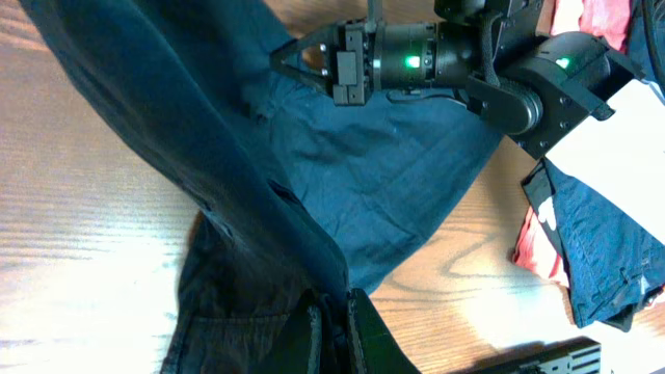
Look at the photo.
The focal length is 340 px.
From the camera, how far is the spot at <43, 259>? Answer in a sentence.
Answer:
By my estimate, the spot at <43, 259> is 0.288 m from the camera.
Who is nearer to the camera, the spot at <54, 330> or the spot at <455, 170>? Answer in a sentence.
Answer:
Between the spot at <54, 330> and the spot at <455, 170>, the lens is nearest to the spot at <54, 330>.
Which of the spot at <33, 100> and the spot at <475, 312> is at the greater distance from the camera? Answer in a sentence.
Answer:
Between the spot at <475, 312> and the spot at <33, 100>, the one that lies farther from the camera is the spot at <475, 312>.
